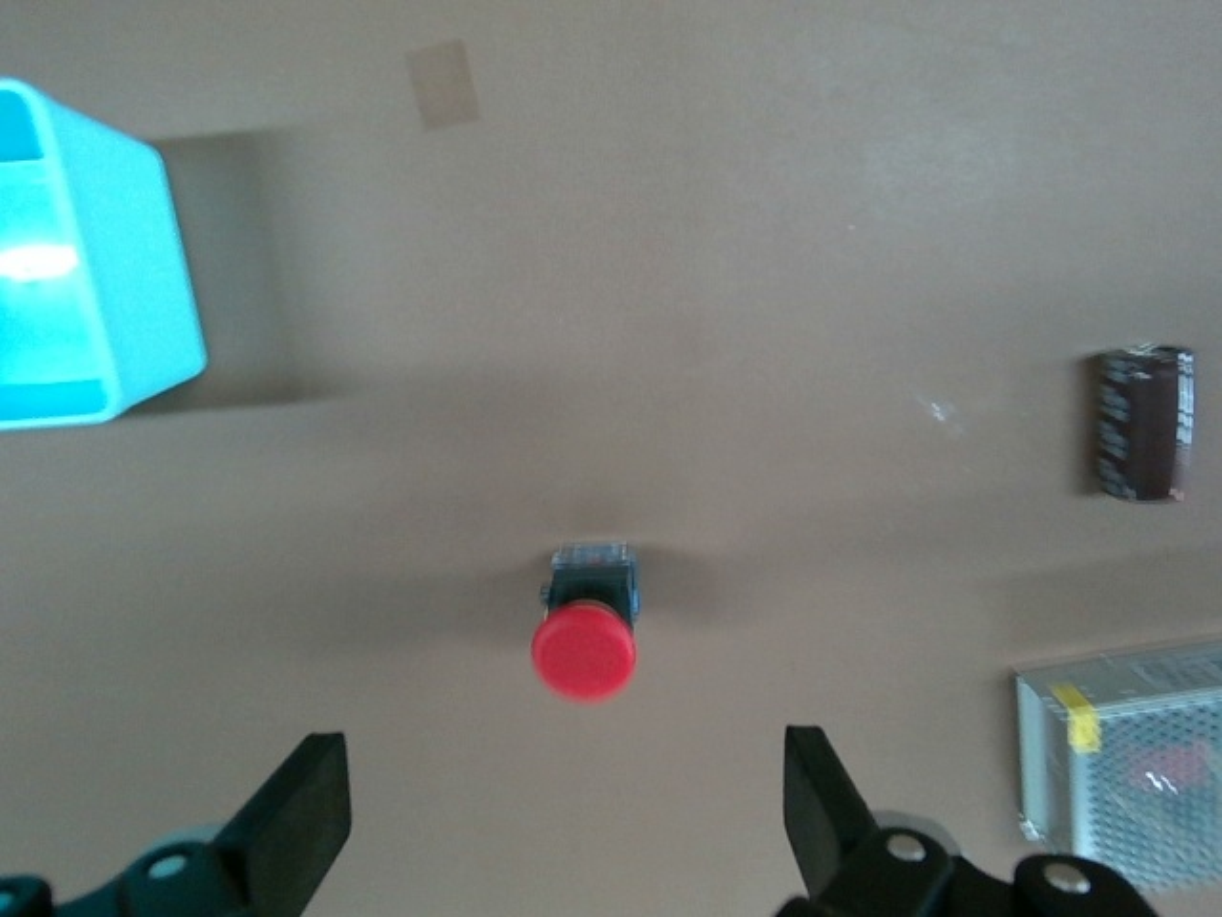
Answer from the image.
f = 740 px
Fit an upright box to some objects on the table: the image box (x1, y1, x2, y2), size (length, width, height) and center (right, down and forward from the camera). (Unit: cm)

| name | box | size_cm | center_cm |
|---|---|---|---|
| black cylindrical capacitor | [1096, 346, 1193, 502] | [6.2, 3.0, 2.5] | [22.1, -1.6, 30.6] |

